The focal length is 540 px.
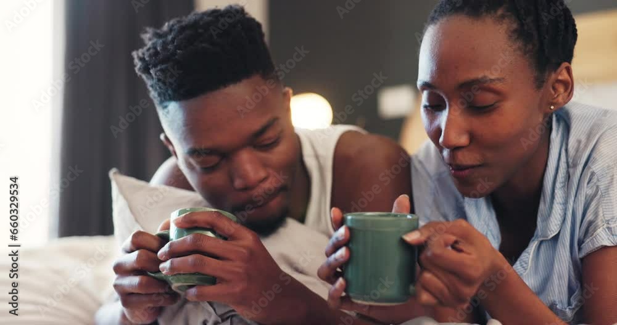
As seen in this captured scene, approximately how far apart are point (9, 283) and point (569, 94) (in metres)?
1.30

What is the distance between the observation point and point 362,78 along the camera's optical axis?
9.98 ft

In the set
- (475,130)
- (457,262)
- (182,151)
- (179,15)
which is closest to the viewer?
(457,262)

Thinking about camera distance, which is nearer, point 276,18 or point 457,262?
point 457,262

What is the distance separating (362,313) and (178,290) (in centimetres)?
32

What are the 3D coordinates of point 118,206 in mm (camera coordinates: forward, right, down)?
(1370, -485, 113)

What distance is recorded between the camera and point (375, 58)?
2992mm

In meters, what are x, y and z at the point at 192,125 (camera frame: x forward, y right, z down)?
(1.12, -0.24, -0.08)

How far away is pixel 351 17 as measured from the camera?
3.06 metres

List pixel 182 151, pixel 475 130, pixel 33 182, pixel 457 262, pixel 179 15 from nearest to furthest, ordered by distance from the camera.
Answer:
pixel 457 262 → pixel 475 130 → pixel 182 151 → pixel 33 182 → pixel 179 15

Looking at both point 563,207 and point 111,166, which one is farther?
point 111,166

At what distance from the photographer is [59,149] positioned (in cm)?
234

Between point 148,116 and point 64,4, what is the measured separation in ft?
2.05

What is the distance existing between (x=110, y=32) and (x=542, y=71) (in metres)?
2.10

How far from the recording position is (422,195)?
1215mm

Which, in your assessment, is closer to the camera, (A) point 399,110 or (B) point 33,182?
(B) point 33,182

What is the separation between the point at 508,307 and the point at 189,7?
2509 millimetres

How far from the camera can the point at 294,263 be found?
3.68 ft

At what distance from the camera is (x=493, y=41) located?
3.07 feet

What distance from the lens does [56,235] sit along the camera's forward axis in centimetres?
235

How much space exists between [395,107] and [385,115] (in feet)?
0.22

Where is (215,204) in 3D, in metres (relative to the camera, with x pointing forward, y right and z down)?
(1.20, -0.21, 0.09)

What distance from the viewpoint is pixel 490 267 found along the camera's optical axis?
77 centimetres
